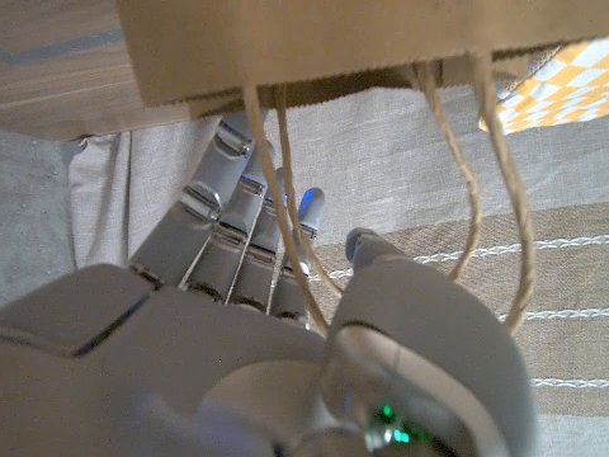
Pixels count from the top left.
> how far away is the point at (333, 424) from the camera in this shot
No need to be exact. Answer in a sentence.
I'd estimate 5 centimetres.
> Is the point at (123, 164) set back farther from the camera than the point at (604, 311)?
Yes.
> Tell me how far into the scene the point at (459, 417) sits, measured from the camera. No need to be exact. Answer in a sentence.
I'd estimate 5 centimetres.
